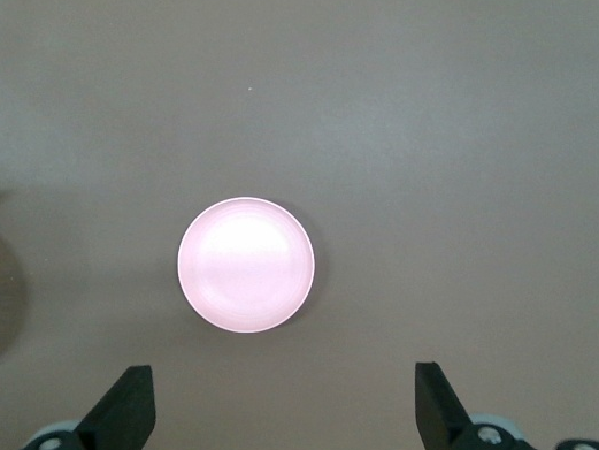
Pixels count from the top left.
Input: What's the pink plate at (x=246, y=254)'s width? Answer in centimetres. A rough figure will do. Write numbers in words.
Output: Twenty centimetres
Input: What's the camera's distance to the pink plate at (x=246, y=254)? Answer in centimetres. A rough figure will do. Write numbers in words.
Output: Sixty-six centimetres
